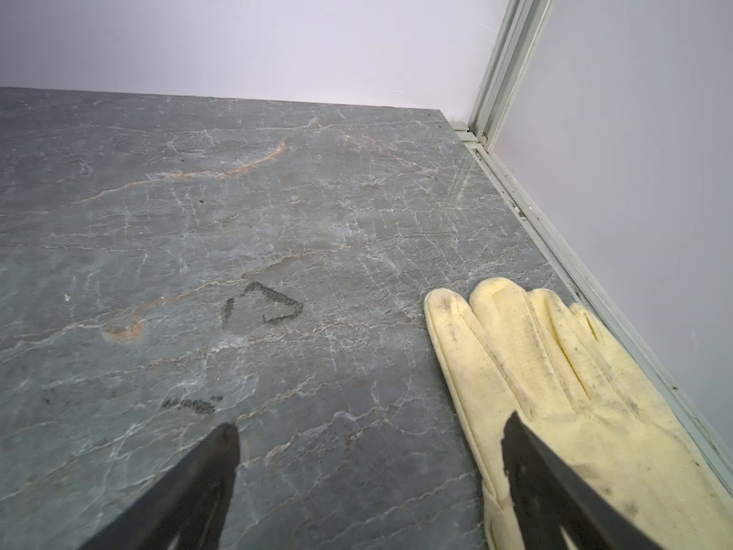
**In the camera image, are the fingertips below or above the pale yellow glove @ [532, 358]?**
Below.

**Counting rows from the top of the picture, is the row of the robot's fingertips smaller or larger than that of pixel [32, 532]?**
Smaller.

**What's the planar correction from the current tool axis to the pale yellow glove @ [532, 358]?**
Right: 10.0 cm / down: 4.4 cm.

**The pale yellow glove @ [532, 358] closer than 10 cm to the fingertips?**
No.

